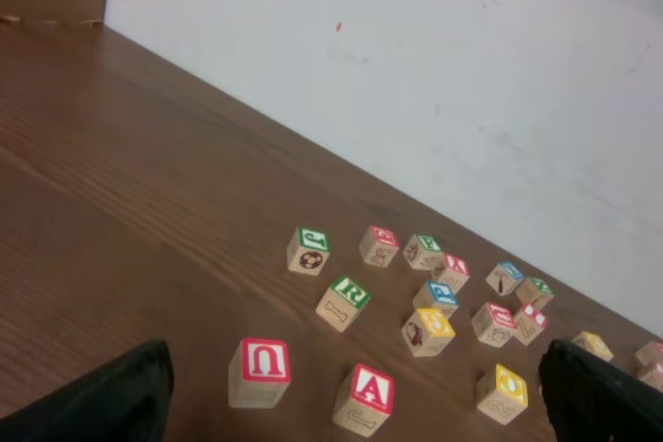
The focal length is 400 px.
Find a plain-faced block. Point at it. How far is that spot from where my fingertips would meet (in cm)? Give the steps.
Where the fingertips would meet: pixel (349, 362), depth ~ 9.5 cm
Plain-faced block: pixel (259, 367), depth ~ 24.0 cm
Forward = object depth - fingertip depth = 24.0 - 9.5 = 14.5 cm
Right of the fingertips ~ -5.6 cm
Down from the fingertips ~ 5.5 cm
Total distance = sqrt(forward**2 + right**2 + down**2) = sqrt(14.5**2 + (-5.6)**2 + 5.5**2) = 16.5 cm
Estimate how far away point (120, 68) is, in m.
0.53
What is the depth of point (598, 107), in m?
0.52
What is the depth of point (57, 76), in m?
0.45
